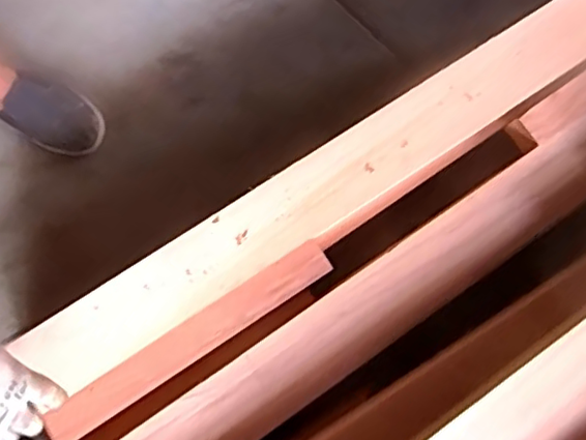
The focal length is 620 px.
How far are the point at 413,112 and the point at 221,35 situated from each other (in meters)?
0.42

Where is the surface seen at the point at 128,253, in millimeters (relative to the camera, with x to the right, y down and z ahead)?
(-261, 52, 967)

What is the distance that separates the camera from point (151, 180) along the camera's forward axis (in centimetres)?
99.4

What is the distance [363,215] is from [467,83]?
8.81 inches

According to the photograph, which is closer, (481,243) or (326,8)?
(481,243)

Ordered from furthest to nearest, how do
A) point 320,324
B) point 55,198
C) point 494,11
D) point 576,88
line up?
point 494,11, point 55,198, point 576,88, point 320,324

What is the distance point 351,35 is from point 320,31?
0.177 ft

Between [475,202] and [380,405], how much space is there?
0.27 m

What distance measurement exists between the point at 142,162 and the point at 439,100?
48.6 cm

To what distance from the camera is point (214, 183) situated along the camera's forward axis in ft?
3.26

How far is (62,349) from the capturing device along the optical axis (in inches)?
27.47

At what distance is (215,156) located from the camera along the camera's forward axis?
1011 mm

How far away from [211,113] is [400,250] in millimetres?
446

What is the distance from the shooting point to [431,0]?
1104 mm

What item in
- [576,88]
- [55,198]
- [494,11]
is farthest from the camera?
[494,11]

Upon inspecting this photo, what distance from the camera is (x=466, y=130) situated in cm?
81.2

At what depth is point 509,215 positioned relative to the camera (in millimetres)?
792

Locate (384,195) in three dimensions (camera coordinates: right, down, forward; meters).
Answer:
(0.116, -0.033, 0.791)

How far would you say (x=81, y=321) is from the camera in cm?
71.2

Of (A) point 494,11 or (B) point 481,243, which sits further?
(A) point 494,11

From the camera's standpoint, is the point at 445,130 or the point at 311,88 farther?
the point at 311,88

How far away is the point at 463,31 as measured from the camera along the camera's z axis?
1097 millimetres

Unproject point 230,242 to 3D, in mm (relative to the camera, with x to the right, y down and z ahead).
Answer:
(-77, 27, 752)
